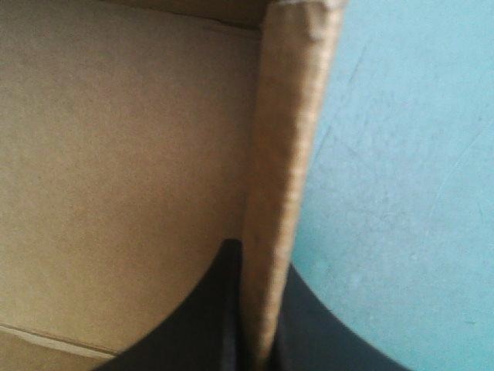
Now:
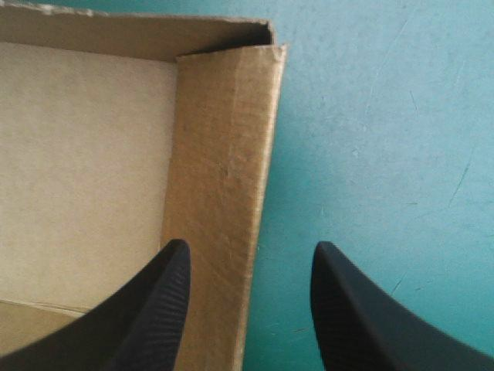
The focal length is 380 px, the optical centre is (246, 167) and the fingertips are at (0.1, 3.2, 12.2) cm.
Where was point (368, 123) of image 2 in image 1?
[431, 227]
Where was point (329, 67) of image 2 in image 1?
[397, 163]
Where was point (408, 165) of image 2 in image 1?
[469, 279]
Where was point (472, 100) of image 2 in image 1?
out of view
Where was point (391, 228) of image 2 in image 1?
[444, 346]
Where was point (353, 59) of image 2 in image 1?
[423, 159]
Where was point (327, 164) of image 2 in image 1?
[383, 263]
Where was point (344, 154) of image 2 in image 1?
[403, 256]
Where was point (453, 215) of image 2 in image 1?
out of view
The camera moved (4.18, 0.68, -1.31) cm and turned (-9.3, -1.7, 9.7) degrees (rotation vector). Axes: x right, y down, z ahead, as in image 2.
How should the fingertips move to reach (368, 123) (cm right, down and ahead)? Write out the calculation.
Match in image 1: (431, 227)
Lens distortion: small
Corrected for the turn = (431, 227) rotated by (9.3, 1.7, -9.7) degrees = (446, 132)
Shift in x = 446 - 368 = 78 px
Pixels from centre = 446 - 246 = 200 px
Depth = (focal length * move right - pixels from centre * move ahead) / shift = (380 * 4.18 - 200 * (-1.31)) / 78 = (1588.4 - (-262)) / 78 = 1850.4 / 78 = 23.7 cm
Right of the camera = (x - centre x) * depth / focal length = (368 - 246) * 23.7 / 380 = 7.6 cm
Down from the camera = (y - centre y) * depth / focal length = (123 - 167) * 23.7 / 380 = -2.7 cm
Offset = (right, down, depth) - fingertips = (7.6, -2.7, 23.7) - (0.1, 3.2, 12.2) = (7.5, -5.9, 11.5) cm
Is that point where the fingertips would close? no
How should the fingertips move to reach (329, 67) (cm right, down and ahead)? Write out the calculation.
Match in image 1: (397, 163)
Lens distortion: small
Corrected for the turn = (397, 163) rotated by (9.3, 1.7, -9.7) degrees = (405, 73)
Shift in x = 405 - 329 = 76 px
Pixels from centre = 405 - 246 = 159 px
Depth = (focal length * move right - pixels from centre * move ahead) / shift = (380 * 4.18 - 159 * (-1.31)) / 76 = (1588.4 - (-208.29)) / 76 = 1796.69 / 76 = 23.6 cm
Right of the camera = (x - centre x) * depth / focal length = (329 - 246) * 23.6 / 380 = 5.2 cm
Down from the camera = (y - centre y) * depth / focal length = (67 - 167) * 23.6 / 380 = -6.2 cm
Offset = (right, down, depth) - fingertips = (5.2, -6.2, 23.6) - (0.1, 3.2, 12.2) = (5.1, -9.4, 11.4) cm
Is that point where the fingertips would close? no
